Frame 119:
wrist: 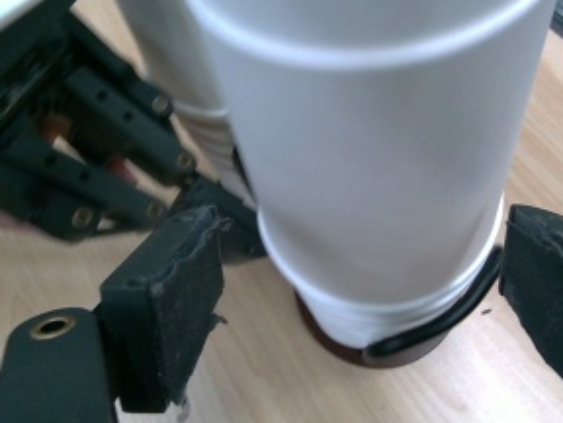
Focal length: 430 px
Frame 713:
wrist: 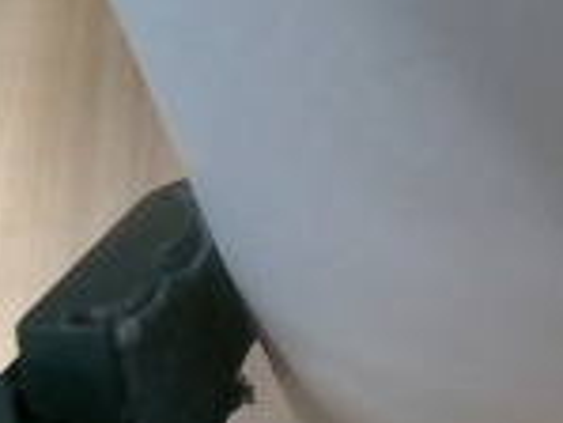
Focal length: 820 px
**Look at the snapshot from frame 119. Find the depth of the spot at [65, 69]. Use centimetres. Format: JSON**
{"value_cm": 14.3}

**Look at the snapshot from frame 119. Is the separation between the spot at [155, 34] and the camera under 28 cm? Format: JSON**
{"value": true}

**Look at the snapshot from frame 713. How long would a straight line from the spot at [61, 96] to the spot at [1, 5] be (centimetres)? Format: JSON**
{"value_cm": 5.3}

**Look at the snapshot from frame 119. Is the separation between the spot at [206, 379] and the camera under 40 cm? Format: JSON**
{"value": true}

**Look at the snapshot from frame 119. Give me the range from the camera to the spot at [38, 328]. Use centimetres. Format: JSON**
{"value_cm": 6.8}

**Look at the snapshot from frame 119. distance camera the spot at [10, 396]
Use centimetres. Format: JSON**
{"value_cm": 5.5}

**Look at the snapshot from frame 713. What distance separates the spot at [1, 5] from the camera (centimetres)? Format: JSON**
{"value_cm": 29.3}

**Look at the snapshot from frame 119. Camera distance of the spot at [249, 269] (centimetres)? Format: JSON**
{"value_cm": 30.4}

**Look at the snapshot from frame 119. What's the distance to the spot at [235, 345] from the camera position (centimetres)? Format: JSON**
{"value_cm": 28.5}

